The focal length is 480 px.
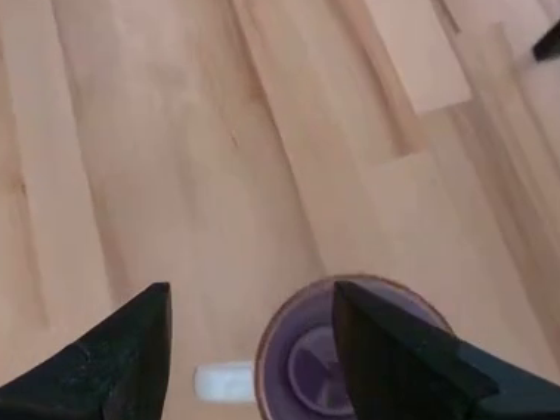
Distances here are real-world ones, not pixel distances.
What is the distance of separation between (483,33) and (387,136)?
0.11 meters

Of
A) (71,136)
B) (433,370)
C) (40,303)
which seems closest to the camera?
(433,370)

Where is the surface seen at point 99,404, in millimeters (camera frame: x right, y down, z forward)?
(-22, 24, 56)

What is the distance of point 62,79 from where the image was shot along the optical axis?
1.145 ft

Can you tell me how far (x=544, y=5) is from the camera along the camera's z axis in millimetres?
373

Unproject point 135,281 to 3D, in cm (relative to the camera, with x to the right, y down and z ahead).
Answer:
(-9.7, 4.8, 30.8)

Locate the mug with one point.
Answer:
(336, 370)

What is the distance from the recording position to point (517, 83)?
0.35m

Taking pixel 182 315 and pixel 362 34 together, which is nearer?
pixel 182 315

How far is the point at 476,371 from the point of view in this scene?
0.07 meters

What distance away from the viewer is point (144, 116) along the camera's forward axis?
1.122 ft

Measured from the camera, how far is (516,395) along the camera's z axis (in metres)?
0.06

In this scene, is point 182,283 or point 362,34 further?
point 362,34

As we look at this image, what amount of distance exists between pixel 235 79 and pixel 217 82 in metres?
0.01

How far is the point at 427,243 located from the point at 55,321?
0.815 ft

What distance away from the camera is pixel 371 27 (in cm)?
36.6

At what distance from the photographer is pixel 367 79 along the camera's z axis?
0.35 m

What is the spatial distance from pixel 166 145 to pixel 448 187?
0.633 feet
